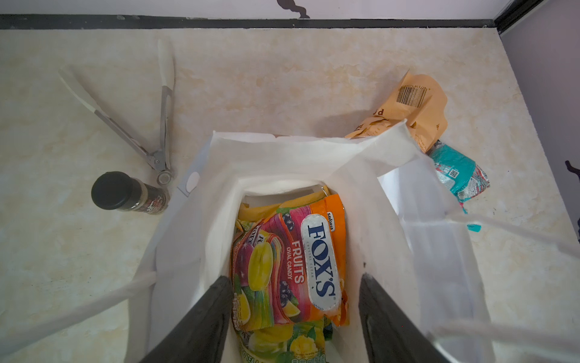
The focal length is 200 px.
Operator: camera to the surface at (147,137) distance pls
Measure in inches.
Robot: 13.6 in
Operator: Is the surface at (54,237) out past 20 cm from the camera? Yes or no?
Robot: Yes
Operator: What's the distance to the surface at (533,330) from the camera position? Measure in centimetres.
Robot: 34.8 cm
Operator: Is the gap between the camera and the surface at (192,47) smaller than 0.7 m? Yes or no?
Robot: Yes
